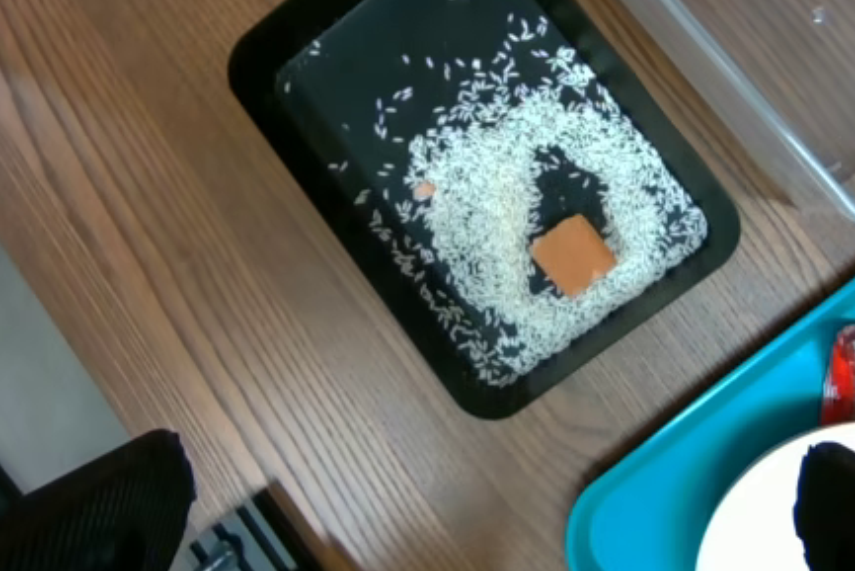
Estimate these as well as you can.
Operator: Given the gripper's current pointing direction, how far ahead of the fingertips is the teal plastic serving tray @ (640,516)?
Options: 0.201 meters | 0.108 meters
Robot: 0.201 meters
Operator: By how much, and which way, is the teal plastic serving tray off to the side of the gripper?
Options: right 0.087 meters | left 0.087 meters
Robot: right 0.087 meters
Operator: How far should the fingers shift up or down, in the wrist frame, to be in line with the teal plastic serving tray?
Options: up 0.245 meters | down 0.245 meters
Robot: down 0.245 meters
